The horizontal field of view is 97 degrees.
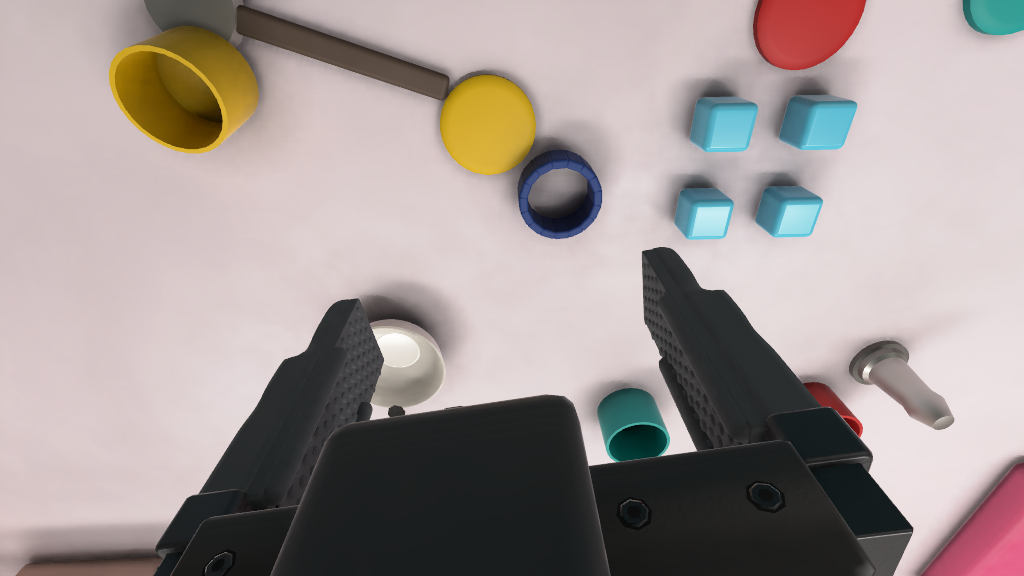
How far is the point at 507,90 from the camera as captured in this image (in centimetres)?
32.7

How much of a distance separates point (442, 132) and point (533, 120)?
0.068m

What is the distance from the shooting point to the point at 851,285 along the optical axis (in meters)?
0.433

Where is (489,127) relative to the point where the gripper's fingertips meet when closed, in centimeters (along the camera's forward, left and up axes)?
(18.1, 1.4, 12.6)

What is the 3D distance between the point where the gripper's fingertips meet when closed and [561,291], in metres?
0.273

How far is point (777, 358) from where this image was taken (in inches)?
3.79

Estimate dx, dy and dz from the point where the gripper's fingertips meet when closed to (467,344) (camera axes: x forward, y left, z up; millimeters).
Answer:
(298, 42, -49)

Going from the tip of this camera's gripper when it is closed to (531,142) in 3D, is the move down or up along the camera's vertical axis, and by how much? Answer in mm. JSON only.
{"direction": "up", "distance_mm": 118}

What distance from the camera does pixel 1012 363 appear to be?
1.615ft

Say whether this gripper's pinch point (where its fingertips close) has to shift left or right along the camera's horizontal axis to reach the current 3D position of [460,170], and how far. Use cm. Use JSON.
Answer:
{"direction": "left", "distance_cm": 3.9}

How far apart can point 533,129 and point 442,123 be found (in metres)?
0.068

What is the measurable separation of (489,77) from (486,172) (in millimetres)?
68

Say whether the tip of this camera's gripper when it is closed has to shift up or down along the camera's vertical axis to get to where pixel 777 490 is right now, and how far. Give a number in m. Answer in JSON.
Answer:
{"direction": "down", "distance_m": 0.021}

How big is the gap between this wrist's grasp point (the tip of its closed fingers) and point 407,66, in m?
0.237

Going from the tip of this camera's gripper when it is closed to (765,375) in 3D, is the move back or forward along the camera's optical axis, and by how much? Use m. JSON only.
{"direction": "back", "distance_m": 0.066}

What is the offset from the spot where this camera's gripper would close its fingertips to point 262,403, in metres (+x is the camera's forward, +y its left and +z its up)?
(-0.044, 0.060, -0.022)

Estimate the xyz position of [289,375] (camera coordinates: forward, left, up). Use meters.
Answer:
(0.121, 0.059, -0.023)

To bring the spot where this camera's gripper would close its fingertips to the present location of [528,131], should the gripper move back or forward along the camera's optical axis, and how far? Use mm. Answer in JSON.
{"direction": "forward", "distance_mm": 184}

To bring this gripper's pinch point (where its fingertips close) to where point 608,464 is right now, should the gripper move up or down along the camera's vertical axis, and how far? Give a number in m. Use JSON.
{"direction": "down", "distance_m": 0.020}

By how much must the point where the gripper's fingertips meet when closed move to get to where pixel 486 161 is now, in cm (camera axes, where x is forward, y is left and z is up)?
(19.4, 1.7, 10.5)
